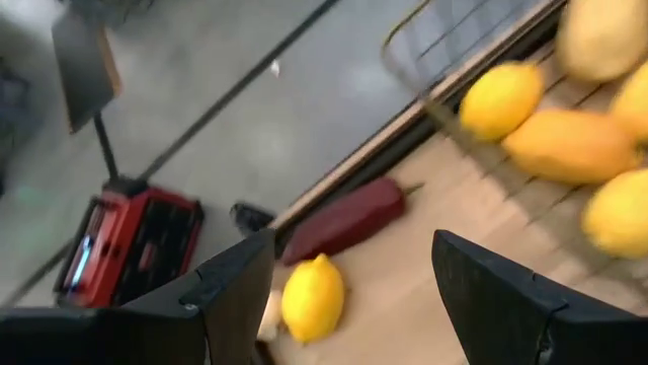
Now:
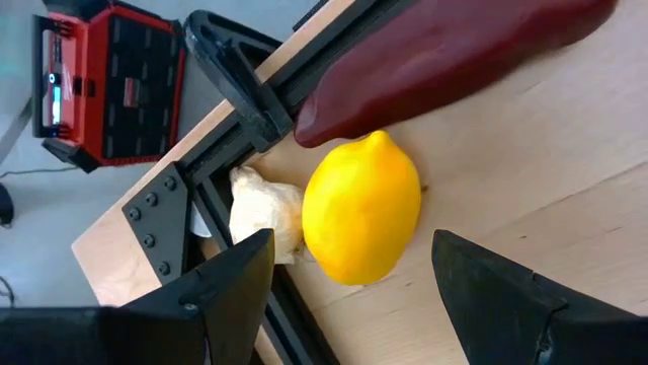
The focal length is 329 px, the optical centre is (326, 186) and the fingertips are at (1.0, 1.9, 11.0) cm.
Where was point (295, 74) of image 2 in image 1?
[284, 230]
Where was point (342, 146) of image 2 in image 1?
[304, 263]
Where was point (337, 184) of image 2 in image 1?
[300, 281]
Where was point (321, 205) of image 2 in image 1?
[291, 293]
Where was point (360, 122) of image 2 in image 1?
[314, 252]
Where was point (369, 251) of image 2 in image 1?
[316, 315]
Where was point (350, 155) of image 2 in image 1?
[307, 266]
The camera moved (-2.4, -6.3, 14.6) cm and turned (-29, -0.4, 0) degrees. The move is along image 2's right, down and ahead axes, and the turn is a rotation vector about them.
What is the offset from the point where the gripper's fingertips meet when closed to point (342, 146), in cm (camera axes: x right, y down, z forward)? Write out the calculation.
Same point in image 1: (304, 263)
Lens distortion: small
Without the rotation = (304, 263) rotated by (29, 0.4, 0) degrees = (306, 93)
Disparity in y = 93 - 146 = -53 px
Pixels from centre = 93 - 186 = -93 px
Depth = (focal length × move down - pixels from centre × move ahead) / disparity = (329 × (-6.3) - (-93) × 14.6) / (-53) = (-2072.7 - (-1357.8)) / (-53) = -714.9 / (-53) = 13.5 cm
Right of the camera = (x - centre x) × depth / focal length = (342 - 326) × 13.5 / 329 = 0.7 cm
Down from the camera = (y - centre y) × depth / focal length = (146 - 186) × 13.5 / 329 = -1.6 cm
From the fingertips = (right, down, depth) - fingertips = (0.7, -1.6, 13.5) - (1.0, 1.9, 11.0) = (-0.3, -3.5, 2.5) cm
Would the fingertips close on that exact spot? no
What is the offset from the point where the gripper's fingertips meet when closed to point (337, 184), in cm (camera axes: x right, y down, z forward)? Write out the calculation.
Same point in image 1: (300, 281)
Lens distortion: small
Without the rotation = (300, 281) rotated by (29, 0.4, 0) degrees = (303, 111)
Disparity in y = 111 - 184 = -73 px
Pixels from centre = 111 - 186 = -75 px
Depth = (focal length × move down - pixels from centre × move ahead) / disparity = (329 × (-6.3) - (-75) × 14.6) / (-73) = (-2072.7 - (-1095)) / (-73) = -977.7 / (-73) = 13.4 cm
Right of the camera = (x - centre x) × depth / focal length = (337 - 326) × 13.4 / 329 = 0.4 cm
Down from the camera = (y - centre y) × depth / focal length = (184 - 186) × 13.4 / 329 = -0.1 cm
From the fingertips = (right, down, depth) - fingertips = (0.4, -0.1, 13.4) - (1.0, 1.9, 11.0) = (-0.6, -2.0, 2.4) cm
Would the fingertips close on that exact spot? no
